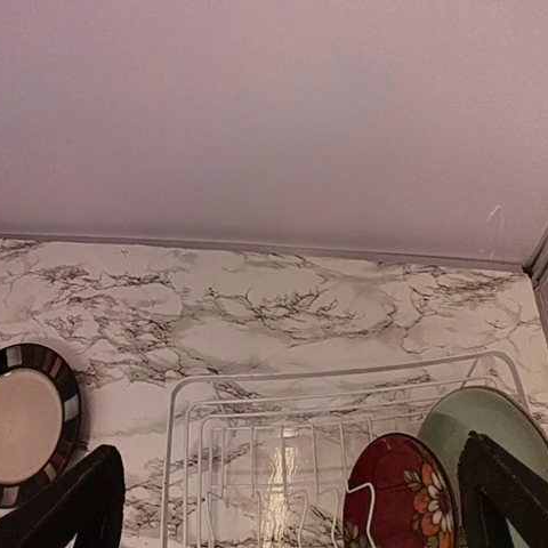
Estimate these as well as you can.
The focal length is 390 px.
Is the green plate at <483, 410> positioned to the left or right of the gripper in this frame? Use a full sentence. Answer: The lateral correction needed for the green plate at <483, 410> is to the right.
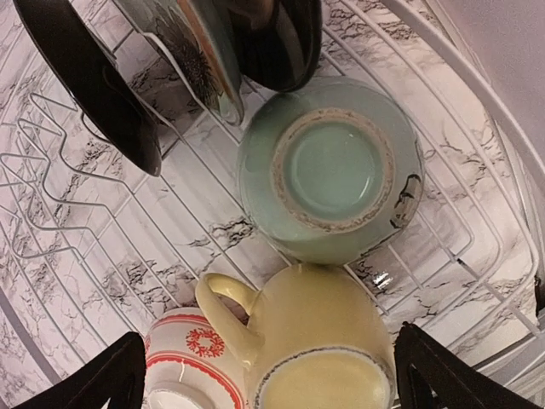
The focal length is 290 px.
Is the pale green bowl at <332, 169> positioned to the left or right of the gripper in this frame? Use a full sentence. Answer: The lateral correction needed for the pale green bowl at <332, 169> is to the right.
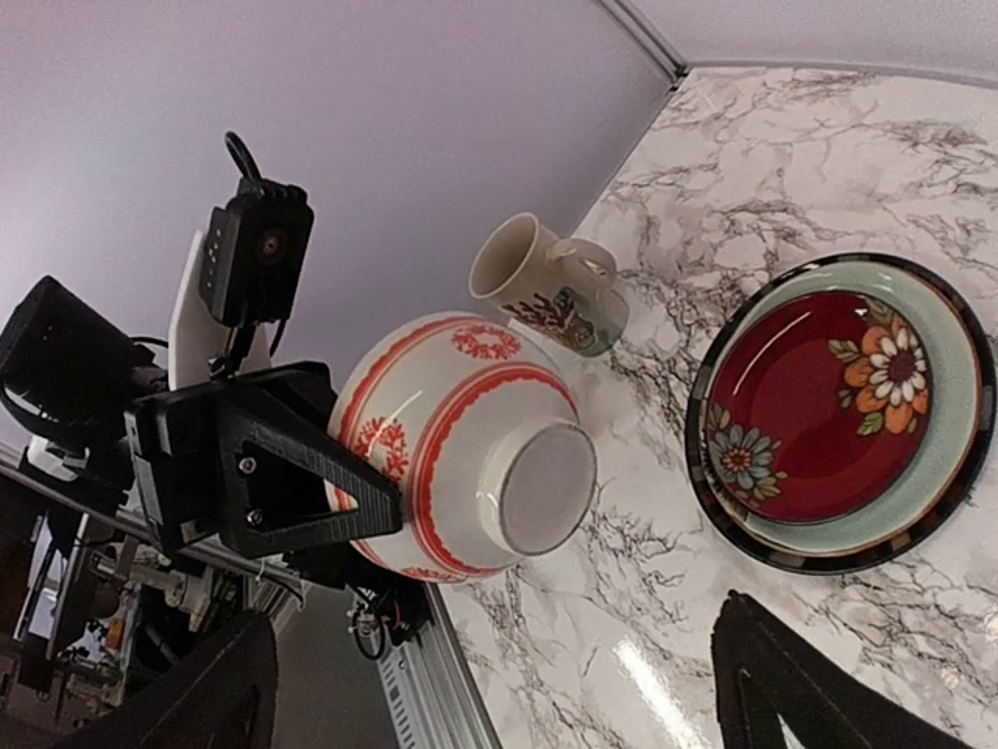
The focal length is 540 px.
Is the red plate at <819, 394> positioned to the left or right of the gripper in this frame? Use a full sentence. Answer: The lateral correction needed for the red plate at <819, 394> is to the right.
